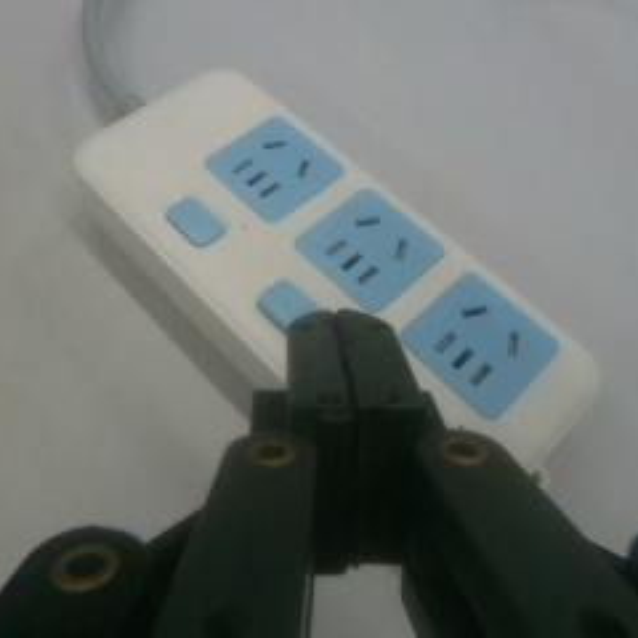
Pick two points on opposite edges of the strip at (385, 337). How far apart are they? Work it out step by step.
Actual size ≈ 16.5 cm
Edge pixels: (116, 122), (539, 461)
Size in pixels = √((539 − 116)² + (461 − 122)²) = 542 px
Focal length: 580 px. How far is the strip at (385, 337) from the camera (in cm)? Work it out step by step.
Depth = focal length × actual size / size in pixels = 580 × 16.5 / 542 = 17.7 cm
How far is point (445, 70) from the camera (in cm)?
25.8
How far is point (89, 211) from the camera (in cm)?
21.1
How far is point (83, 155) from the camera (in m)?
0.185
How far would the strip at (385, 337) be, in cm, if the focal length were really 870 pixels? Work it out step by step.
Depth = focal length × actual size / size in pixels = 870 × 16.5 / 542 = 26.5 cm
